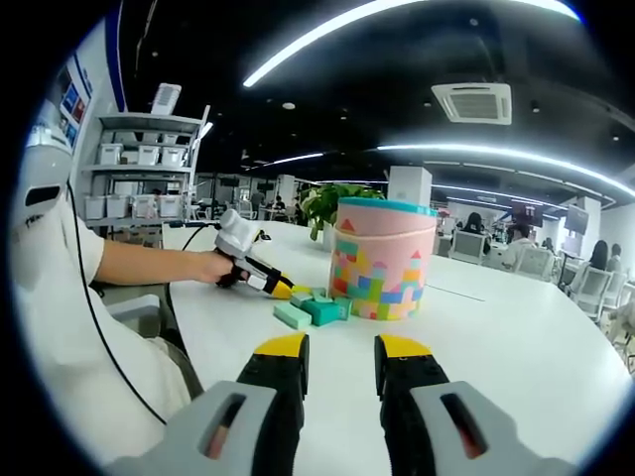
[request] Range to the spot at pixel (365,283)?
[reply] About 13.3 in.
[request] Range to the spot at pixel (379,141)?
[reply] About 160.1 in.
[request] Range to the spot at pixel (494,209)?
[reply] About 181.2 in.
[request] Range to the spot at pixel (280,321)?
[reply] About 11.8 in.
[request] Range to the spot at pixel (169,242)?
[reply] About 26.0 in.
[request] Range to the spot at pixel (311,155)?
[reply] About 198.1 in.
